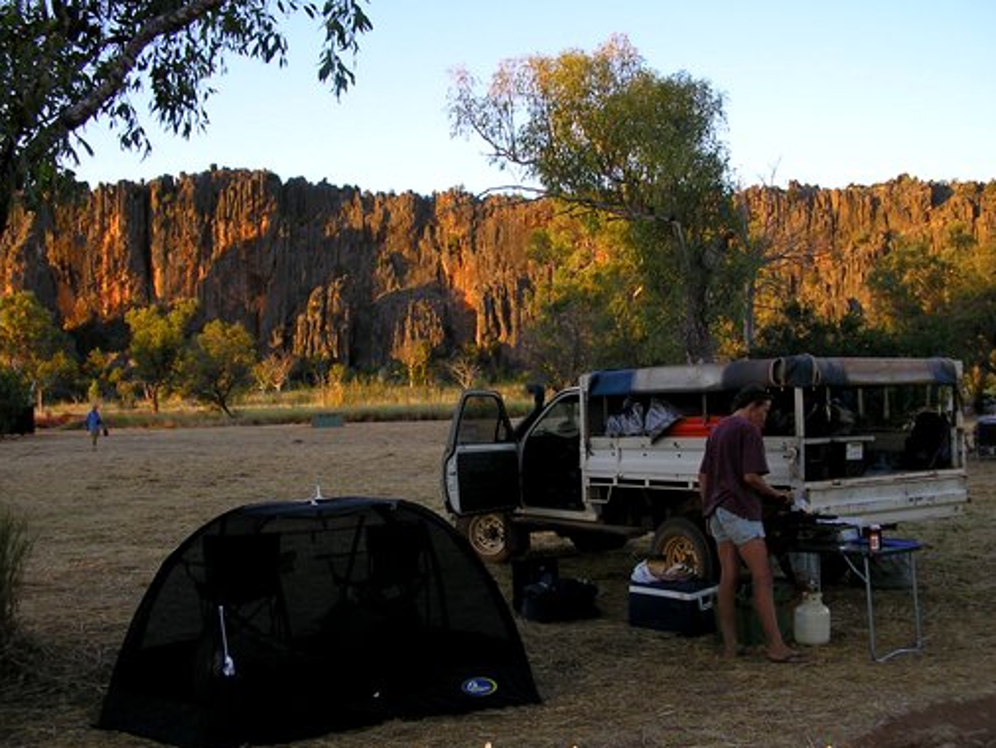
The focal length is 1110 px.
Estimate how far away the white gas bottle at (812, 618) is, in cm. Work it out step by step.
Opposite edges: (812, 591), (812, 646)
Physical size ≈ 39.2 cm
Size in the image = 646 - 591 = 55 px
Distance = focal length × physical size / size in the image = 1110 × 39.2 / 55 = 791.1 cm
